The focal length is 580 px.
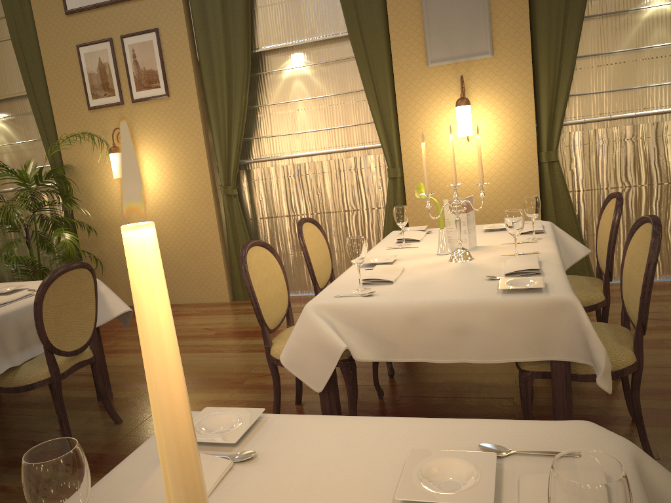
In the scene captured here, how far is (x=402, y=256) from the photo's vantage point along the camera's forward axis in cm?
306

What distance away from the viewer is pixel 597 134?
4.63 meters

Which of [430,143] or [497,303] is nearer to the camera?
[497,303]

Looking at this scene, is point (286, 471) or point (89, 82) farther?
point (89, 82)

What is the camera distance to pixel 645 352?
10.9ft

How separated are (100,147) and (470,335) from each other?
4.80 m

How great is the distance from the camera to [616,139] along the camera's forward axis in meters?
4.59

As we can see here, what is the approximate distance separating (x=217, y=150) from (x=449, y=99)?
2.17 m

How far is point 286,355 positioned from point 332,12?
11.8 feet

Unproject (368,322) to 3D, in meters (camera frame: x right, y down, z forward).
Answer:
(0.13, 0.28, 2.26)

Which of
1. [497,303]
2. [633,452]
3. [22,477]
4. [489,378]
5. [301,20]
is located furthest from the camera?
[301,20]

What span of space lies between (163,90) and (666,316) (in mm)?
4556

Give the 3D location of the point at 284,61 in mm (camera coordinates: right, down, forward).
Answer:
(-463, -1734, 5294)

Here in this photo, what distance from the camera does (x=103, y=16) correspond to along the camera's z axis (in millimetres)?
5474

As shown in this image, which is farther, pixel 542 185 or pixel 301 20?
pixel 301 20

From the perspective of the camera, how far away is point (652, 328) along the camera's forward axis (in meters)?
3.68

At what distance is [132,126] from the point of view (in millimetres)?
5625

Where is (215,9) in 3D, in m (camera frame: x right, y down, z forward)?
(-1.07, -2.15, 5.16)

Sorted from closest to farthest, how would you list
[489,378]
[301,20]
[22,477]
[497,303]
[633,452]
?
1. [22,477]
2. [633,452]
3. [497,303]
4. [489,378]
5. [301,20]

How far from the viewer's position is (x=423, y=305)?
86.2 inches

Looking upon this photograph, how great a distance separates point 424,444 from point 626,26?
4416 mm

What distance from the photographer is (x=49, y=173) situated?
521 cm

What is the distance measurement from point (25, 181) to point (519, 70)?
4413mm
